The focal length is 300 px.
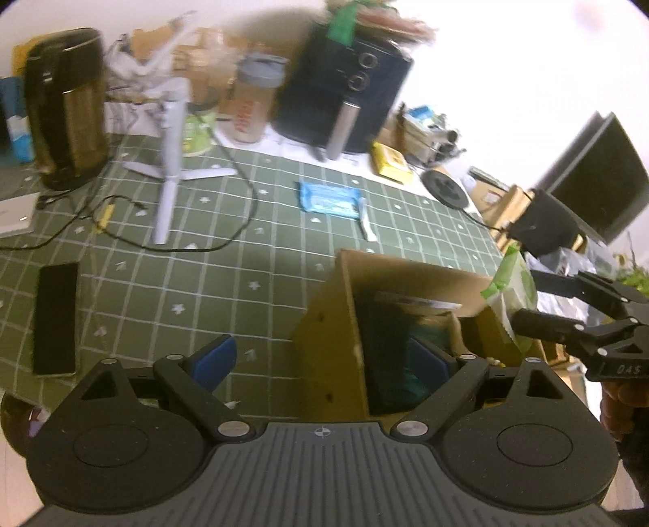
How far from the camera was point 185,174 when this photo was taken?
44.8 centimetres

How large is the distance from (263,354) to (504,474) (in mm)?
338

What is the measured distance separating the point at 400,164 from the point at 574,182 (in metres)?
1.031

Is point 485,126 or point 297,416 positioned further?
point 485,126

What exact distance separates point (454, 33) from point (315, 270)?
2.951 feet

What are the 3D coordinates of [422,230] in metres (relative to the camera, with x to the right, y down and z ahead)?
(0.216, -0.086, 0.617)

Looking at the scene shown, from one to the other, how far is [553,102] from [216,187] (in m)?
1.267

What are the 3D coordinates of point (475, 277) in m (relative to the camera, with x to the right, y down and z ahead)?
(0.179, 0.008, 0.319)

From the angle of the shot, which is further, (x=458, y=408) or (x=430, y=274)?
(x=430, y=274)

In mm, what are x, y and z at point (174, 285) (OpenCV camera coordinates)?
(-193, 20, 364)

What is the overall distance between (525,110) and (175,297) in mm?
1283

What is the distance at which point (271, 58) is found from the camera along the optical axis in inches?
17.28

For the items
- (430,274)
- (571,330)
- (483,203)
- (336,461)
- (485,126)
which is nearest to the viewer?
(336,461)

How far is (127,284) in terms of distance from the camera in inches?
13.31

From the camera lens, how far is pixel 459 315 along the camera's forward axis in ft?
1.247

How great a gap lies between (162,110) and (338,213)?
34.4 cm

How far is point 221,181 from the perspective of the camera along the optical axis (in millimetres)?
499

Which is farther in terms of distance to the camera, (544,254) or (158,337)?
(544,254)

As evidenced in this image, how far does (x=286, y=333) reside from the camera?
382mm

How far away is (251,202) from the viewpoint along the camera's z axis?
493mm

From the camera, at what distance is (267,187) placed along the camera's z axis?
0.527 metres

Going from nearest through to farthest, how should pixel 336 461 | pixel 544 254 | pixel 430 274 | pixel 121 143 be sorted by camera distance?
pixel 336 461 < pixel 430 274 < pixel 121 143 < pixel 544 254

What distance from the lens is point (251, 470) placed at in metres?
0.047
